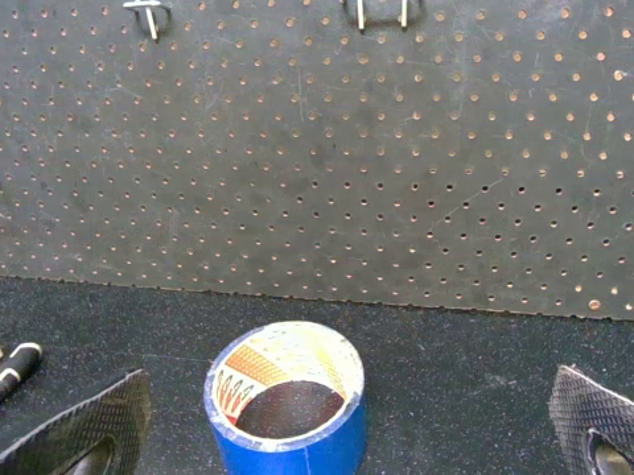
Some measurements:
Would the hand remain short of the tape roll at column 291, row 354 following a 4.1 inches forward move along its axis? Return a boolean.

true

How far am I from the pegboard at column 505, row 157, measured at the fingertips? Give it in inches. Just the number.

9.6

does the tool need to go right to center on the tape roll
Return a boolean.

false

